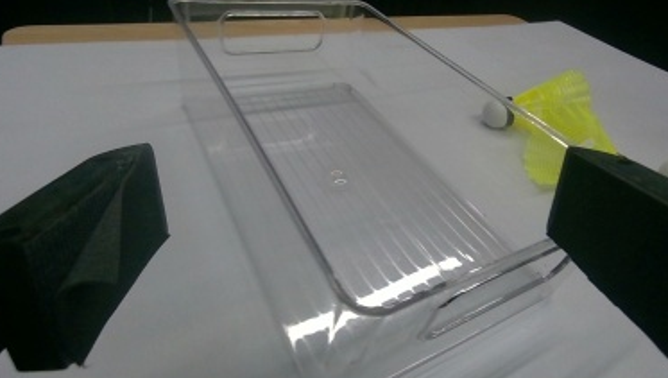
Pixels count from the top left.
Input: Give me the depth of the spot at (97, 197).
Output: 65 millimeters
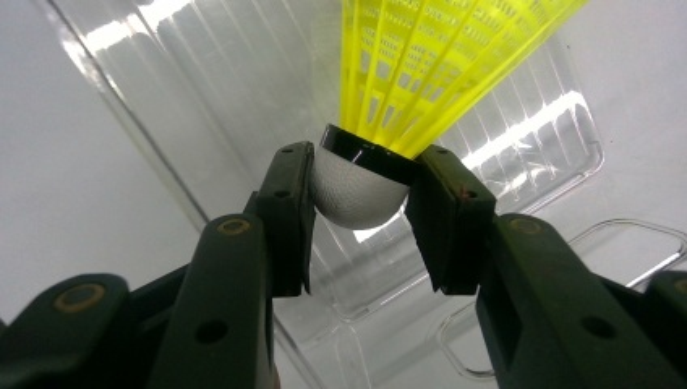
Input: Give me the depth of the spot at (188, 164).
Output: 145 millimeters
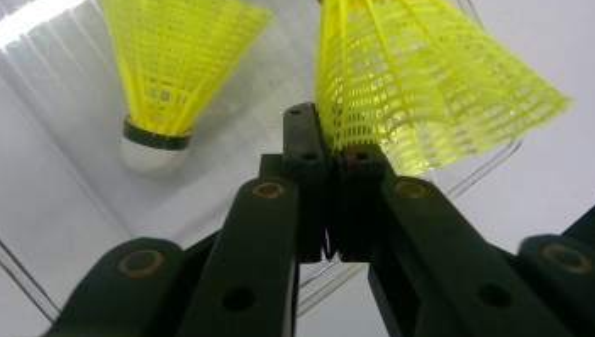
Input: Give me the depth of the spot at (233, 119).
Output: 179 millimeters
